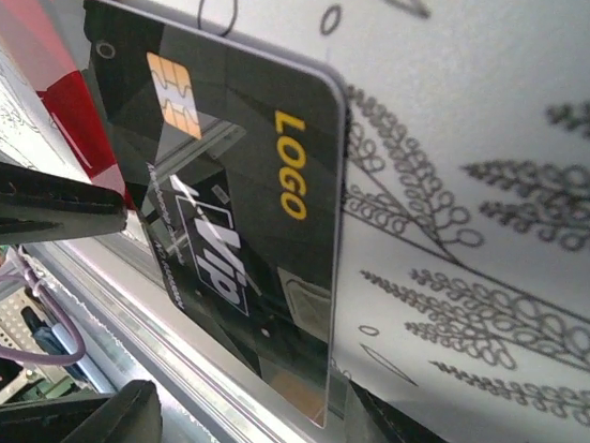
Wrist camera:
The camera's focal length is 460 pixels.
Find the depth of the spot at <174, 236>. Give it in inches.
=> 3.7 inches
Camera-wise, the spot at <92, 264> or the spot at <391, 322>, which is closer?
=> the spot at <391, 322>
Using depth, how far is the spot at <174, 236> from the spot at <353, 426> in inches?
=> 2.0 inches
I need the actual distance from the spot at <92, 264> to the spot at <251, 290>, not the on-screen one. Give it in inches.
=> 4.7 inches
Which is nearest the camera out of the spot at <353, 426> and the spot at <26, 326>?
=> the spot at <353, 426>
The spot at <26, 326> to the spot at <133, 191>, how far in inches?
=> 31.4 inches
